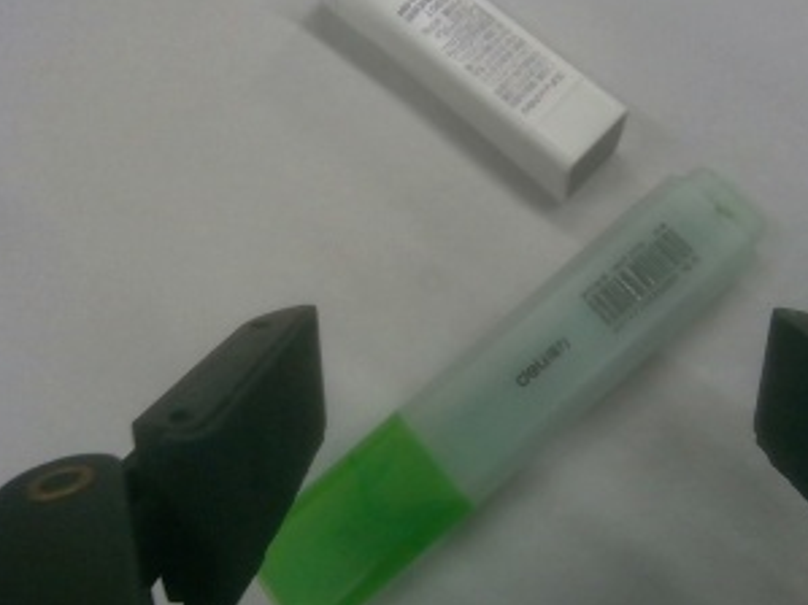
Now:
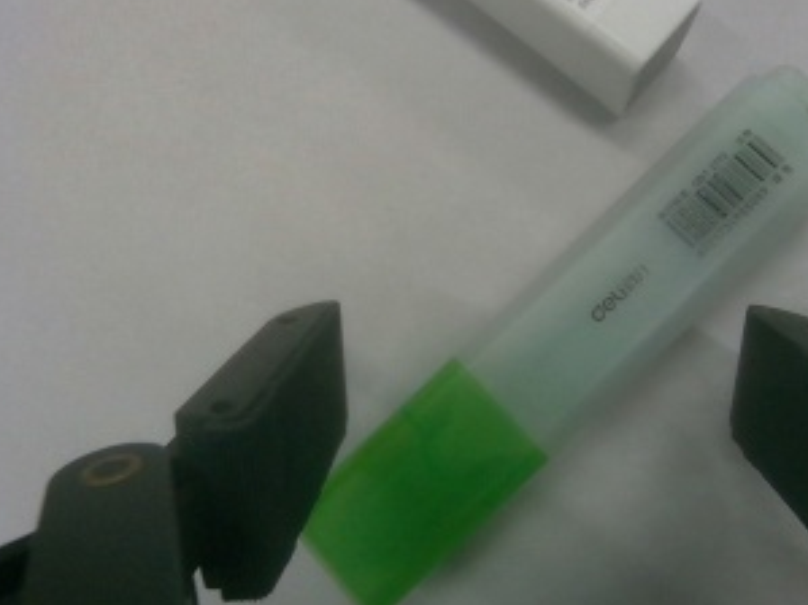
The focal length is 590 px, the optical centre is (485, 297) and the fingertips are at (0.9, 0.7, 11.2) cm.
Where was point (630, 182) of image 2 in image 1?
[565, 261]
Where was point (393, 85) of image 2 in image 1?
[368, 166]
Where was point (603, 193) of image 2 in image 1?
[545, 269]
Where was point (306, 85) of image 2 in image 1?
[292, 162]
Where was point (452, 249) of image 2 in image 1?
[408, 312]
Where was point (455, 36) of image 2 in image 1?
[425, 126]
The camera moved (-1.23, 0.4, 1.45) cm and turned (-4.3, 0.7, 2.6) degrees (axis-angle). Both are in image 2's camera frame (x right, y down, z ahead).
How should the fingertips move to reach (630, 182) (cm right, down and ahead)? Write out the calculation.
In image 1: (565, 261)
Lens distortion: small
Corrected for the turn = (565, 261) rotated by (4.3, -0.7, -2.6) degrees = (556, 213)
Parallax in x = 556 − 630 = -74 px
Pixels from centre = 556 − 485 = 71 px
Depth = (focal length × move right − pixels from centre × move ahead) ÷ parallax = (590 × (-1.23) − 71 × 1.45) ÷ (-74) = (-725.7 − 102.95) ÷ (-74) = -828.65 ÷ (-74) = 11.2 cm
Right of the camera = (x − centre x) × depth ÷ focal length = (630 − 485) × 11.2 ÷ 590 = 2.8 cm
Down from the camera = (y − centre y) × depth ÷ focal length = (182 − 297) × 11.2 ÷ 590 = -2.2 cm
From the fingertips = (right, down, depth) − fingertips = (2.8, -2.2, 11.2) − (0.9, 0.7, 11.2) = (1.9, -2.9, 0.0) cm
Between the fingers? no
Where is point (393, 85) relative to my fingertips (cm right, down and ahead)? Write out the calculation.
In image 1: (368, 166)
Lens distortion: small
Corrected for the turn = (368, 166) rotated by (4.3, -0.7, -2.6) degrees = (351, 124)
Parallax in x = 351 − 393 = -42 px
Pixels from centre = 351 − 485 = -134 px
Depth = (focal length × move right − pixels from centre × move ahead) ÷ parallax = (590 × (-1.23) − (-134) × 1.45) ÷ (-42) = (-725.7 − (-194.3)) ÷ (-42) = -531.4 ÷ (-42) = 12.7 cm
Right of the camera = (x − centre x) × depth ÷ focal length = (393 − 485) × 12.7 ÷ 590 = -2.0 cm
Down from the camera = (y − centre y) × depth ÷ focal length = (85 − 297) × 12.7 ÷ 590 = -4.6 cm
From the fingertips = (right, down, depth) − fingertips = (-2.0, -4.6, 12.7) − (0.9, 0.7, 11.2) = (-2.9, -5.3, 1.5) cm
Between the fingers? no
